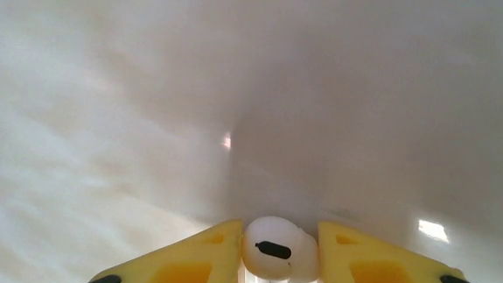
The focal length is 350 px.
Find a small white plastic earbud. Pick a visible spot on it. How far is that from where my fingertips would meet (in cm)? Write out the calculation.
Where the fingertips would meet: pixel (282, 239), depth: about 9.3 cm
Small white plastic earbud: pixel (278, 250), depth: about 8.5 cm
Ahead = object depth - fingertip depth = 8.5 - 9.3 = -0.8 cm
Right of the fingertips: about -0.1 cm
Down from the fingertips: about 0.0 cm
Total distance = sqrt(ahead^2 + right^2 + down^2) = sqrt((-0.8)^2 + (-0.1)^2 + 0.0^2) = 0.8 cm
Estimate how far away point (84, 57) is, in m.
0.092
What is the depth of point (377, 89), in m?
0.078
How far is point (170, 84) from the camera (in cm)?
8.9
